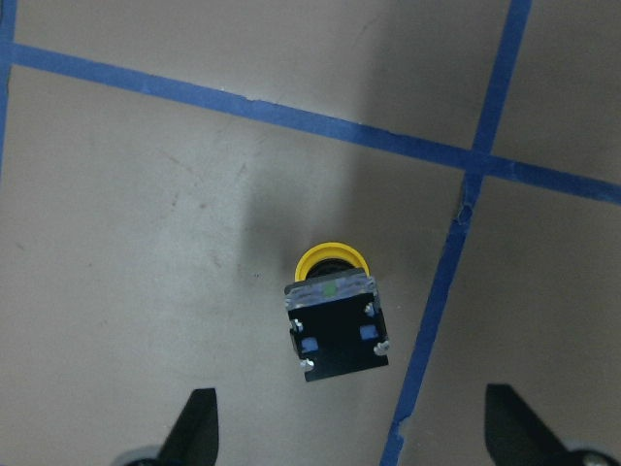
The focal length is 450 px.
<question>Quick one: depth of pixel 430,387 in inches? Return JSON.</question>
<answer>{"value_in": 10}</answer>
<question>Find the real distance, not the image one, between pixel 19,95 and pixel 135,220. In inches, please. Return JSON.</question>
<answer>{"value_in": 3}</answer>
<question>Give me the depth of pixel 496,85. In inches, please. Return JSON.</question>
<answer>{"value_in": 9}</answer>
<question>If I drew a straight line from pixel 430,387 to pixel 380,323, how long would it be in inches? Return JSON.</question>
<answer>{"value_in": 4}</answer>
